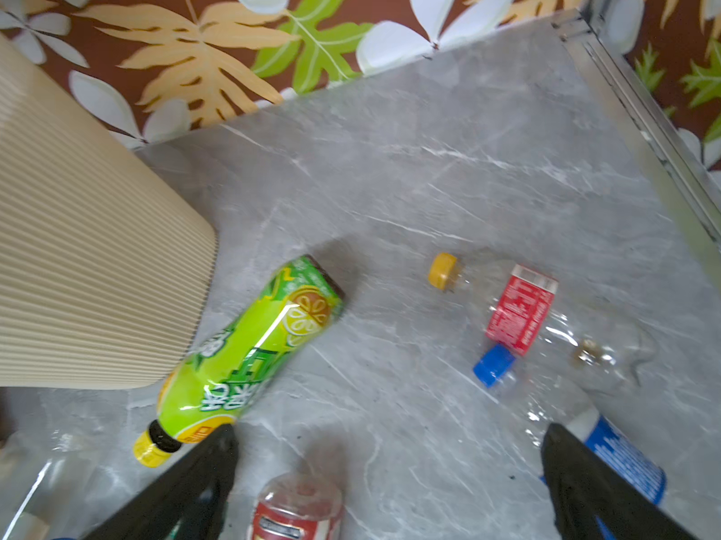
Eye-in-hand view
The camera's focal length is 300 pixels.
Input: Work out how far the spot at pixel <339, 271> is from the spot at pixel <262, 217>. Answer in m. Digits only.
Output: 0.131
Input: The spot at pixel <262, 217> and the spot at pixel <319, 490>: which is further from the camera?
Output: spot at pixel <262, 217>
Input: Can you estimate how far the spot at pixel <319, 490> is from the spot at pixel <315, 411>? Answer in m. Digits only.
Output: 0.064
Input: the depth at the spot at pixel <700, 58>? Answer in m. Digits only.
Output: 0.286
Input: Compute the depth of the spot at pixel <339, 271> in camera coordinates. Answer in m. Digits only.
Output: 0.332
